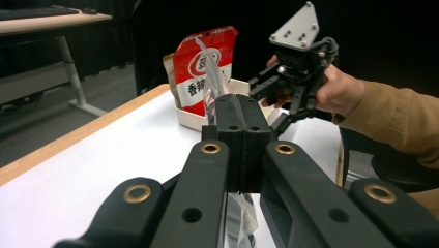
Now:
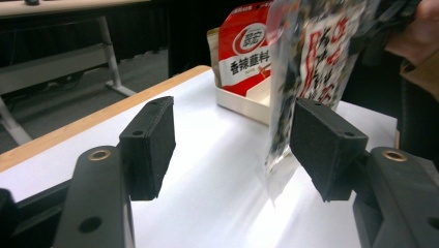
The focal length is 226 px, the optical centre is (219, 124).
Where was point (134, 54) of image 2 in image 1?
[98, 70]
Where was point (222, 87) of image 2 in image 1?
[182, 108]
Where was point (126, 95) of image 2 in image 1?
[92, 114]
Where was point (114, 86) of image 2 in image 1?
[78, 105]
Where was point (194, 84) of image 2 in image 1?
[157, 104]
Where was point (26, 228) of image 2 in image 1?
on the gripper
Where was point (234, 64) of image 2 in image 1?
[192, 86]
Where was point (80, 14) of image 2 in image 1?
[35, 36]
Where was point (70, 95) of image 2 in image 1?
[29, 117]
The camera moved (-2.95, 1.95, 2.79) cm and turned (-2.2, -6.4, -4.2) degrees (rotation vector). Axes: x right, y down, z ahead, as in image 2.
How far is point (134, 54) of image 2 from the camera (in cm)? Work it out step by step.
Match in image 1: (98, 70)
Lens distortion: small
Corrected for the turn = (98, 70) rotated by (2.2, 6.4, 4.2) degrees = (132, 56)
Disparity in x = 132 - 134 = -2 px, too small to triangulate
Depth ≈ 243.7 cm
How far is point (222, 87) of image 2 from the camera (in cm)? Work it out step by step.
Match in image 1: (182, 108)
Lens distortion: small
Corrected for the turn = (182, 108) rotated by (2.2, 6.4, 4.2) degrees = (209, 98)
Disparity in x = 209 - 222 = -13 px
Pixels from centre = 209 - 219 = -10 px
Depth = (focal length · move right - pixels from centre · move ahead) / disparity = (226 · (-2.95) - (-10) · 2.79) / (-13) = (-666.7 - (-27.9)) / (-13) = -638.8 / (-13) = 49.1 cm
